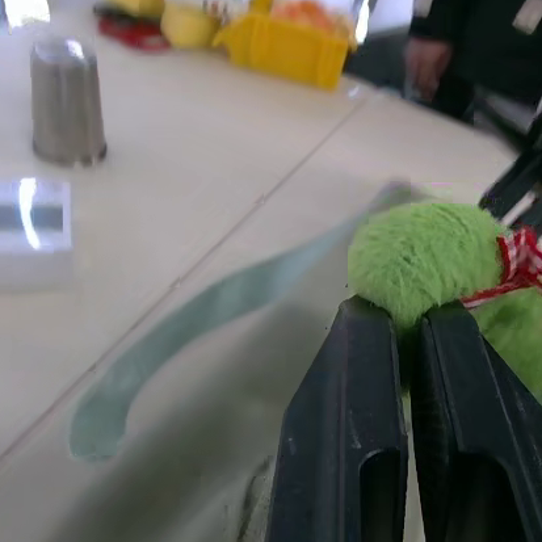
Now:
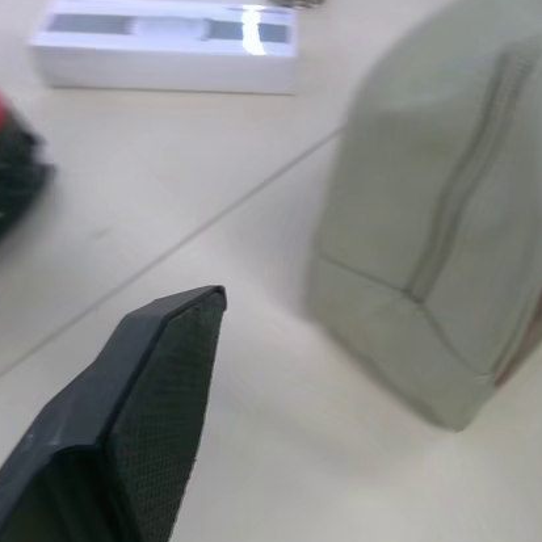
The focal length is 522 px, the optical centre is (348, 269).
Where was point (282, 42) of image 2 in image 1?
[57, 229]
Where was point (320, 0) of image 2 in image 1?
[100, 157]
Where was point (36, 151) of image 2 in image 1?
out of view
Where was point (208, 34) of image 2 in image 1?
out of view
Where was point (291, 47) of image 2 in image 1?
[66, 235]
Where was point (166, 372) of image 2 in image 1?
on the gripper
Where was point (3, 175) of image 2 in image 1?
out of view
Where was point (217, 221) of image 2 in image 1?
out of view
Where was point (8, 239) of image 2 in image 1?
out of view
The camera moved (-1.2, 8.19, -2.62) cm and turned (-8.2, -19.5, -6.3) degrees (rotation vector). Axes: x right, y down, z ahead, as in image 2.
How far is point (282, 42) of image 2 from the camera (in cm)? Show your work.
Match in image 1: (57, 229)
Lens distortion: small
Without the rotation = (57, 229) rotated by (8.2, 19.5, 6.3) degrees = (265, 141)
Parallax in y = 141 − 42 = 99 px
Pixels from centre = 141 − 269 = -128 px
Depth = (focal length × move down − pixels from centre × move ahead) ÷ parallax = (522 × 8.19 − (-128) × (-2.62)) ÷ 99 = (4275.18 − 335.36) ÷ 99 = 3939.82 ÷ 99 = 39.8 cm
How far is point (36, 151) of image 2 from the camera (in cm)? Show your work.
Match in image 1: out of view, so can't triangulate
Depth ≈ 27.4 cm
